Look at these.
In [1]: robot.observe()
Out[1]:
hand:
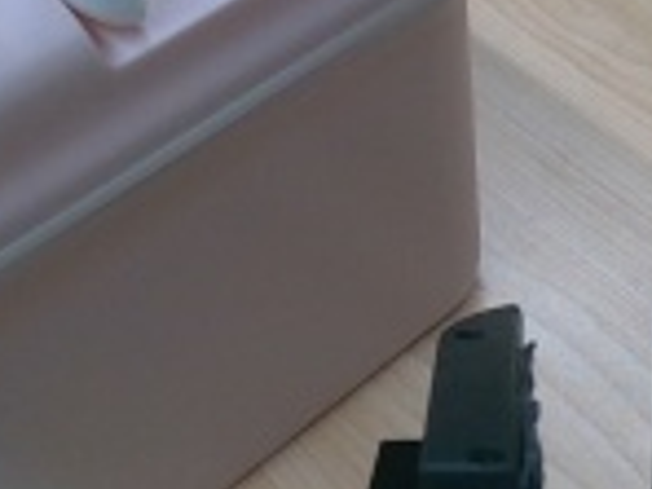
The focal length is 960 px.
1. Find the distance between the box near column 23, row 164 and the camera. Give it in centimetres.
16.2
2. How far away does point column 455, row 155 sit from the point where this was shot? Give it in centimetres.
23.6
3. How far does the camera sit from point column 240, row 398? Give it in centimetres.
24.4
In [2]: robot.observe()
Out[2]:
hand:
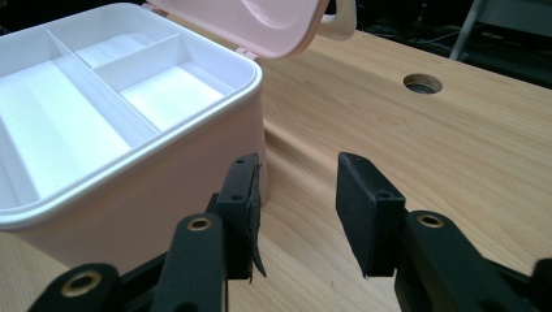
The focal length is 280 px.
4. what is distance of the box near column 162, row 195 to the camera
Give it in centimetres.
16.3
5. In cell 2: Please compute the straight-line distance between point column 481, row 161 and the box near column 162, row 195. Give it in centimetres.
30.1
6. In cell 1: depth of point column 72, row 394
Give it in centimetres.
20.2
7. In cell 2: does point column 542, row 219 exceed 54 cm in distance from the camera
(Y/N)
N
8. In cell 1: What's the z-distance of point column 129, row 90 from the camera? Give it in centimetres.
16.5
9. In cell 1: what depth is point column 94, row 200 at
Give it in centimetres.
17.0
